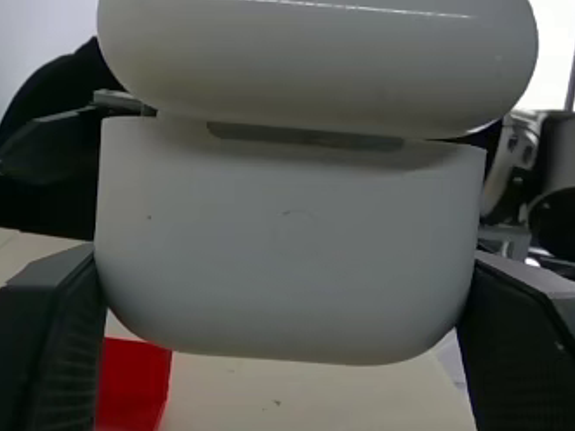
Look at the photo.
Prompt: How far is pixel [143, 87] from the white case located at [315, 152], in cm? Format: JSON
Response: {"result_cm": 2.3}

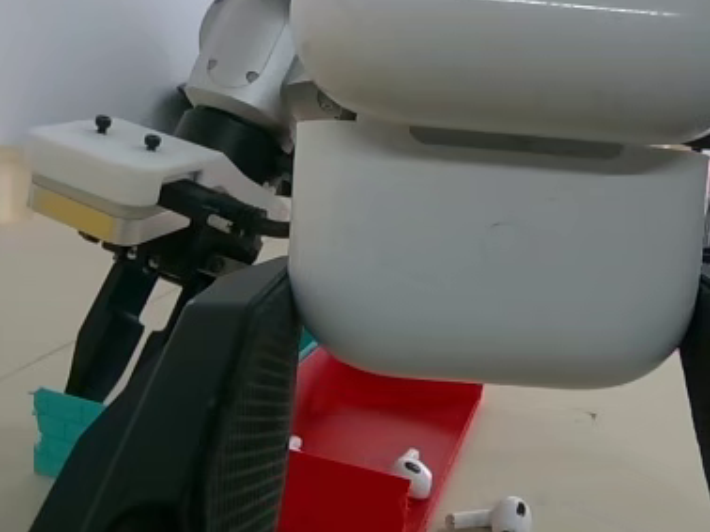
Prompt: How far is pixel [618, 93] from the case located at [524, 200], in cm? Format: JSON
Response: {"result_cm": 1.6}

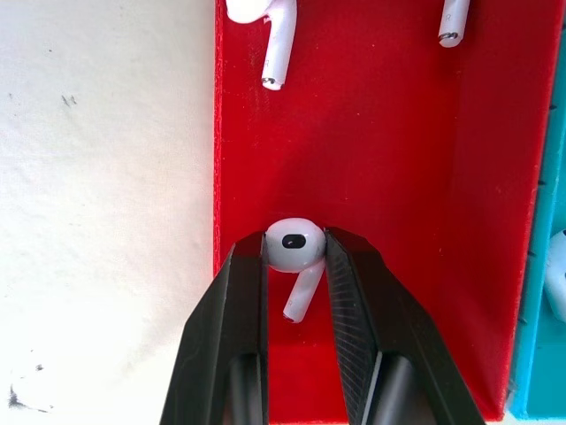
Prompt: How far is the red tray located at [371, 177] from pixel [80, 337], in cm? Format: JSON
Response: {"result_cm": 11.3}

